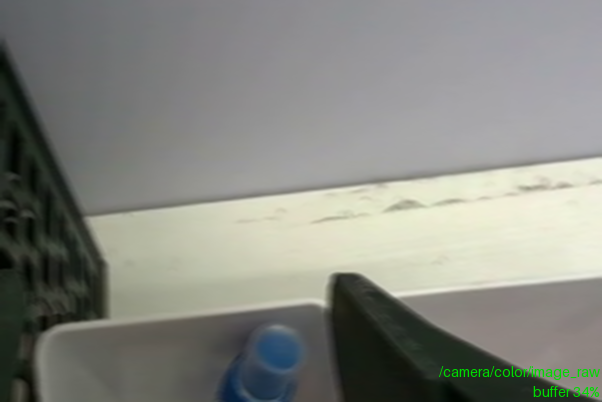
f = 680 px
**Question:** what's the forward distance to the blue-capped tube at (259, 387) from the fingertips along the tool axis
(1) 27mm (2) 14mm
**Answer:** 2

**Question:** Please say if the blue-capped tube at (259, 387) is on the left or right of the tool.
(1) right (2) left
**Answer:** 1

